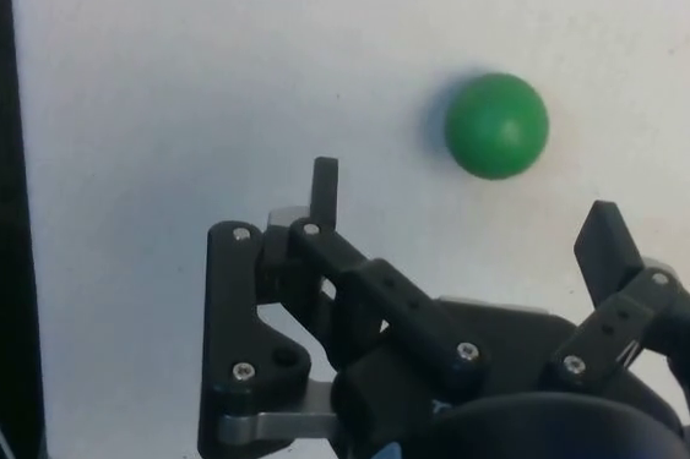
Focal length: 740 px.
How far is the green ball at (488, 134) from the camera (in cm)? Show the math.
Physical size ≈ 4.2 cm
Endpoints: (459, 164), (534, 89)
Size in pixels = sqrt((534 - 459)^2 + (164 - 89)^2) = 106 px
Depth = focal length * physical size / size in pixels = 740 * 4.2 / 106 = 29.3 cm
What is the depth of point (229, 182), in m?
0.364
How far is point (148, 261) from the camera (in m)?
0.396
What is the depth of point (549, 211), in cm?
36.2
